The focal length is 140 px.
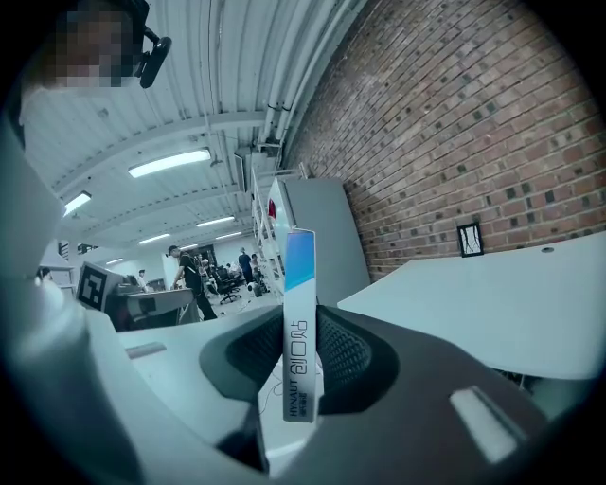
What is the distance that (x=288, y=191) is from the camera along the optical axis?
0.951 m

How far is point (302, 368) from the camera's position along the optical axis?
0.078 metres

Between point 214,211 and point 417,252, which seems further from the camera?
point 214,211

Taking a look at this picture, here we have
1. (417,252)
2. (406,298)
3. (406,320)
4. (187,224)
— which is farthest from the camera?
(187,224)

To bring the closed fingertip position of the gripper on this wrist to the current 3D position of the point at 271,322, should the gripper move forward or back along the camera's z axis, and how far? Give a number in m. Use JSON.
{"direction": "back", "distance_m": 0.025}

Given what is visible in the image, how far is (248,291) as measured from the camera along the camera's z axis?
392.4 cm

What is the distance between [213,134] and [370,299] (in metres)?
2.540

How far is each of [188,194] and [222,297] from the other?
2.976m

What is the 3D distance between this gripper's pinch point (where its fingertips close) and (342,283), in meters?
0.969

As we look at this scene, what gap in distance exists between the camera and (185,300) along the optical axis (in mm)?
174

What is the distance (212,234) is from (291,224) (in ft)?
11.527

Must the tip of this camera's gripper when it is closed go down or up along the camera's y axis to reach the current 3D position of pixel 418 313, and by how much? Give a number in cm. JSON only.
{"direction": "down", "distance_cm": 16.9}

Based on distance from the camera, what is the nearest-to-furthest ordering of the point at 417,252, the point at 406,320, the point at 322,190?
the point at 406,320, the point at 417,252, the point at 322,190

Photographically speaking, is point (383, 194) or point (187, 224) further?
point (187, 224)

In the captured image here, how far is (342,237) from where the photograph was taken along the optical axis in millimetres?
1045

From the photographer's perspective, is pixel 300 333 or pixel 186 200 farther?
pixel 186 200

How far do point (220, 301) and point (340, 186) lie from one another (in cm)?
422.0

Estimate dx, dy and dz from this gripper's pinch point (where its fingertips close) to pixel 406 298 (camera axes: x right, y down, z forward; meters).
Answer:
(0.374, 0.167, 0.304)

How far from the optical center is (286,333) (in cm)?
8.9

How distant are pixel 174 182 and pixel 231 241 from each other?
6.938 feet

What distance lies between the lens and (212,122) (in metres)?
1.298

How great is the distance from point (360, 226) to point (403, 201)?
17.49 inches

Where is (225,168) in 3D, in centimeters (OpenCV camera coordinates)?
(-151.0, -135.0, 248.1)

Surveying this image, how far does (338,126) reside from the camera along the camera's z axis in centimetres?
103.8

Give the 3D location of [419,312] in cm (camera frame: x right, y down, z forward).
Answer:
(34.2, 22.1, 31.5)

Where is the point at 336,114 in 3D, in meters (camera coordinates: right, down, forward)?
(0.303, -1.065, 1.003)

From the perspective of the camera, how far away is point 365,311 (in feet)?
1.459
